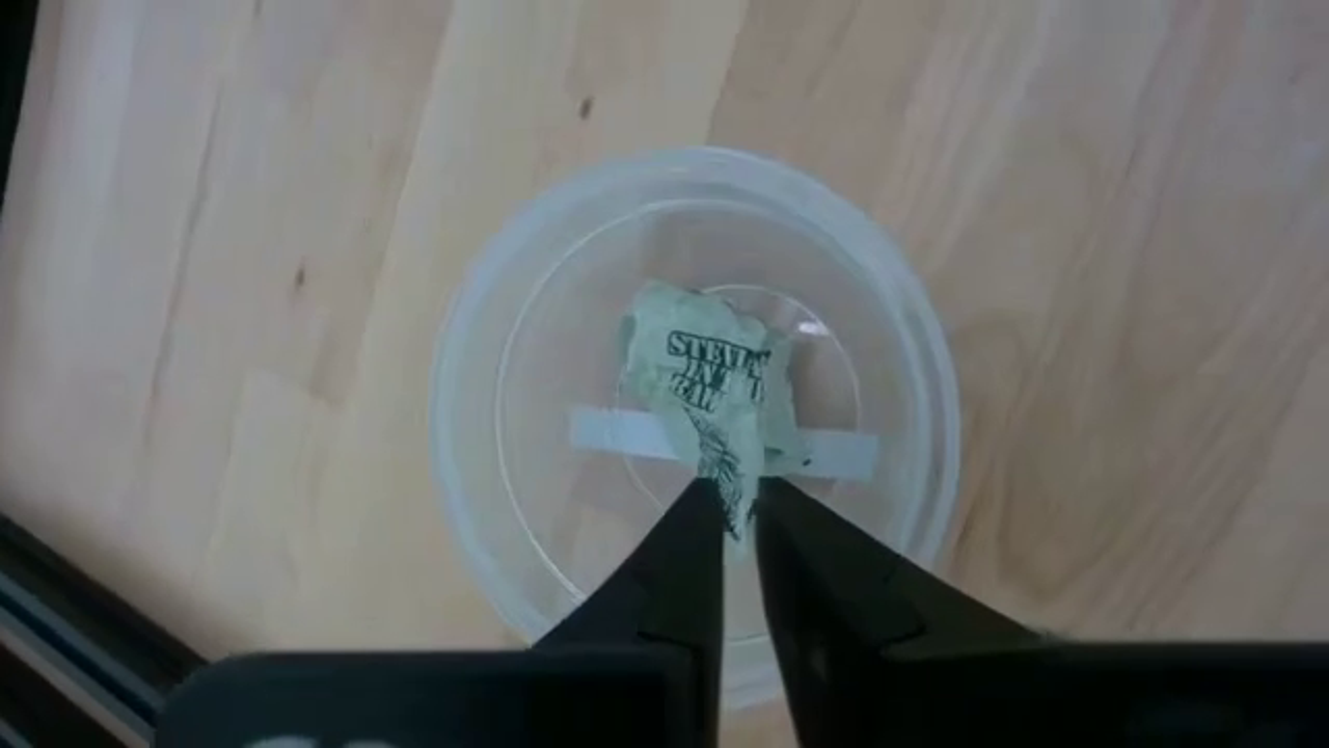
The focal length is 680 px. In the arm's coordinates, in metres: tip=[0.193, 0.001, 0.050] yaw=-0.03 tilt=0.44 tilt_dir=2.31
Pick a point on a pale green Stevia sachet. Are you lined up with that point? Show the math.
Pale green Stevia sachet: pixel (707, 375)
Spot straight below the gripper: (784, 452)
Gap right in the image: about -0.018 m
Gap up in the image: about 0.018 m
Image right, in the arm's axes = (cos(yaw), sin(yaw)) = (cos(-0.03), sin(-0.03)) = (1.000, -0.030)
Image up, in the arm's axes = (-sin(yaw), cos(yaw)) = (0.030, 1.000)
Move = gap right * image right + gap up * image up = -0.018 * (1.000, -0.030) + 0.018 * (0.030, 1.000) = (-0.017, 0.019) m
Target = tip + move = (0.193, 0.001) + (-0.017, 0.019) = (0.176, 0.020) m
Distance to move = sqrt((-0.017)^2 + 0.019^2) = 0.025 m
Lined up (within 0.02 m)? 0.025 >= 0.02, so no
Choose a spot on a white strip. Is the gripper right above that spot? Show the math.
White strip: pixel (831, 445)
Spot straight below the gripper: (784, 452)
Gap right in the image: about 0.010 m
Gap up in the image: about 0.000 m
Image right, in the arm's axes = (cos(yaw), sin(yaw)) = (cos(-0.03), sin(-0.03)) = (1.000, -0.030)
Image up, in the arm's axes = (-sin(yaw), cos(yaw)) = (0.030, 1.000)
Move = gap right * image right + gap up * image up = 0.010 * (1.000, -0.030) + 0.000 * (0.030, 1.000) = (0.010, 0.000) m
Target = tip + move = (0.193, 0.001) + (0.010, 0.000) = (0.203, 0.001) m
Distance to move = sqrt(0.010^2 + 0.000^2) = 0.010 m
Lined up (within 0.02 m)? 0.010 < 0.02, so yes
